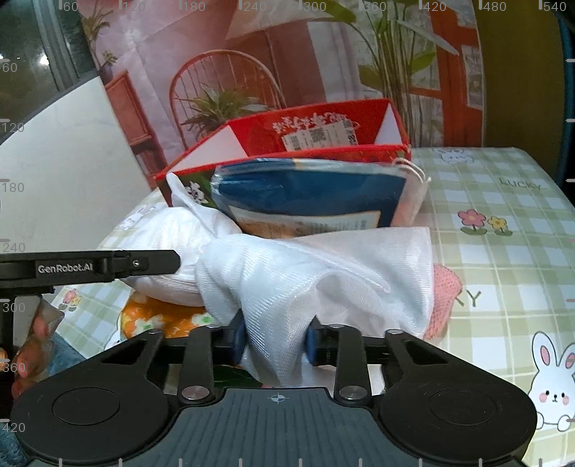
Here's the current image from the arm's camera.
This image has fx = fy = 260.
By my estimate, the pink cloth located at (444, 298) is 21.6 centimeters from the camera.
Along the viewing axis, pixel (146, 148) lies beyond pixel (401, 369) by 89.4 centimeters.
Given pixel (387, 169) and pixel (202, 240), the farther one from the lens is pixel (202, 240).
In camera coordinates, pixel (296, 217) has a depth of 21.5 centimeters.
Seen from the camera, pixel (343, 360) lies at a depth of 7.2 centimeters.
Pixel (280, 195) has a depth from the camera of 20.3 centimeters.
